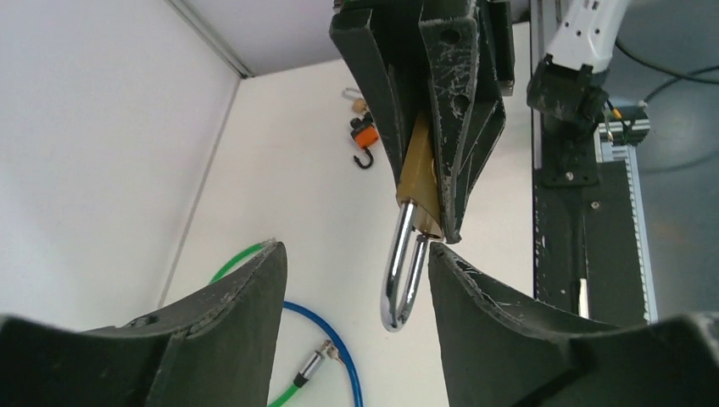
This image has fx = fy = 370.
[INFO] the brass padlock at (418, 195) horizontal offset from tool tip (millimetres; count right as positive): +30
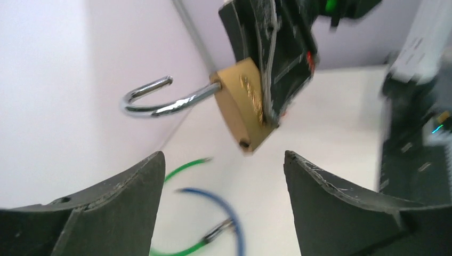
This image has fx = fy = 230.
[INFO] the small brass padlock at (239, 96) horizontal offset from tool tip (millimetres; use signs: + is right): +11
